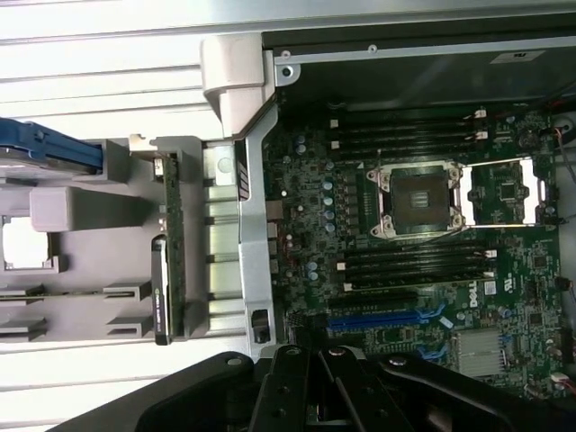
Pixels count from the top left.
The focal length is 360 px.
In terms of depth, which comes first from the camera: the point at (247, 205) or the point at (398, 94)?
the point at (247, 205)
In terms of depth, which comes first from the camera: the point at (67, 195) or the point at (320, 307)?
the point at (67, 195)
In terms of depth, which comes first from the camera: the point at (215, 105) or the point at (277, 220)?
the point at (215, 105)
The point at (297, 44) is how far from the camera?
20.0 cm
